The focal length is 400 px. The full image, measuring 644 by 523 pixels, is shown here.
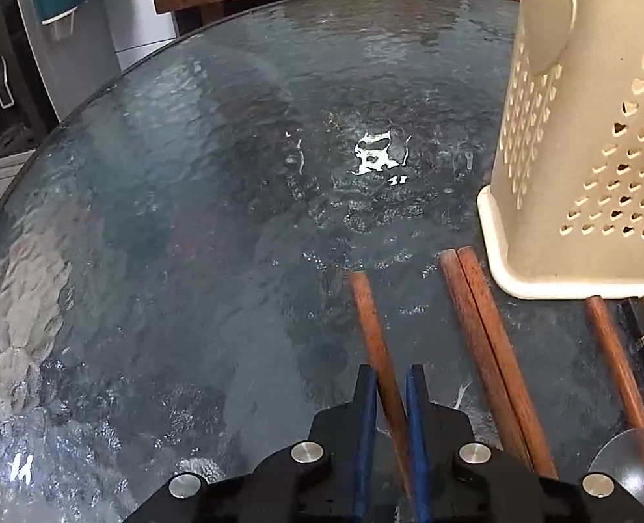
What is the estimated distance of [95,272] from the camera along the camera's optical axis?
0.177 m

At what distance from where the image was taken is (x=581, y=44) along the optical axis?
0.067m

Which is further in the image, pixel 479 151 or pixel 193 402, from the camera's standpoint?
pixel 479 151

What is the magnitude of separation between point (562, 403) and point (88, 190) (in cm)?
27.2

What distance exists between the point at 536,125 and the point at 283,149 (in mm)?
142

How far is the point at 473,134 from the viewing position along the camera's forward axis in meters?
0.211

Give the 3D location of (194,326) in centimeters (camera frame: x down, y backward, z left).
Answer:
(2.5, -15.2, 5.2)

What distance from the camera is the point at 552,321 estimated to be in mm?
134

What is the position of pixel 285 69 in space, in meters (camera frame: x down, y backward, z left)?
(-0.146, -0.282, 0.032)

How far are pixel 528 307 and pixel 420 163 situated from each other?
0.309ft

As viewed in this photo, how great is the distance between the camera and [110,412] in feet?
0.435

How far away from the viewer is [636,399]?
0.102 m

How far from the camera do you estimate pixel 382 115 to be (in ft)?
0.747

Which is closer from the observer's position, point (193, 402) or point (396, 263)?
point (193, 402)

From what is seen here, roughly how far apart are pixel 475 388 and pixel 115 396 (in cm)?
13.6

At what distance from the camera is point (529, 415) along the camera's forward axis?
106 mm

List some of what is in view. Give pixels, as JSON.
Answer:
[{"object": "clear spoon", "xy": [630, 459]}, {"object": "glass desk", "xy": [147, 200]}]

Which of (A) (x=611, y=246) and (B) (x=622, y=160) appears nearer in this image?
(B) (x=622, y=160)
